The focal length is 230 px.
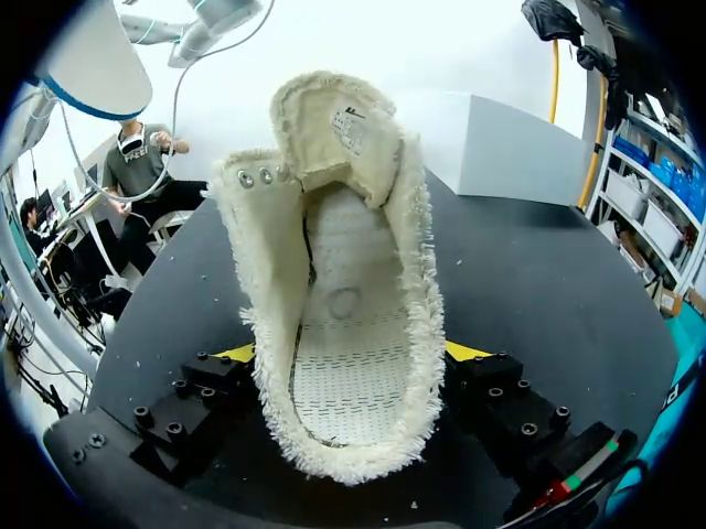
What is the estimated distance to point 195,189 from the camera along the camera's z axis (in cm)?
110.8

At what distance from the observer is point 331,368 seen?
10.5 centimetres

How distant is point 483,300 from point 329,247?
0.390 feet

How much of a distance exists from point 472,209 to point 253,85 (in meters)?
1.464

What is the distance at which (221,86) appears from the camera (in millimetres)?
955

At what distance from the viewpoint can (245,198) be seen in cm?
9.8

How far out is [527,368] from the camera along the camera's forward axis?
104 mm

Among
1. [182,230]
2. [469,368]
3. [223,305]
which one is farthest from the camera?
[182,230]

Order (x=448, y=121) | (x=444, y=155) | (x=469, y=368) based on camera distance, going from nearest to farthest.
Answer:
1. (x=469, y=368)
2. (x=448, y=121)
3. (x=444, y=155)

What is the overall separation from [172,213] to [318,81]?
165.1 centimetres

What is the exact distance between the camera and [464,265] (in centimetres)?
18.0

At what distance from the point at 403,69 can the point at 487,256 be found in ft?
4.650

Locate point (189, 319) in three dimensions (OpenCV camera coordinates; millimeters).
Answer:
(-121, 42, 135)

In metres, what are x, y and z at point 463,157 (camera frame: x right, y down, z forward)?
(0.140, -0.135, 0.254)

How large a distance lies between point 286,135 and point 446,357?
147 mm

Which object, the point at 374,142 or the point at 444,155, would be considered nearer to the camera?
the point at 374,142

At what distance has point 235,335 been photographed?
5.06 inches

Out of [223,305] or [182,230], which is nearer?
[223,305]

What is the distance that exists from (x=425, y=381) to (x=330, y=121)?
0.148 metres

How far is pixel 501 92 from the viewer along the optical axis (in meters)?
1.031

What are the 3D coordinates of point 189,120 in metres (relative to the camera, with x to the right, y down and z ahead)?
(-1.117, -0.957, 1.052)

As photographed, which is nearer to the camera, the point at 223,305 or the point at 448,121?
the point at 223,305

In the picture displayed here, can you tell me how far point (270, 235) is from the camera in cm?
11.2
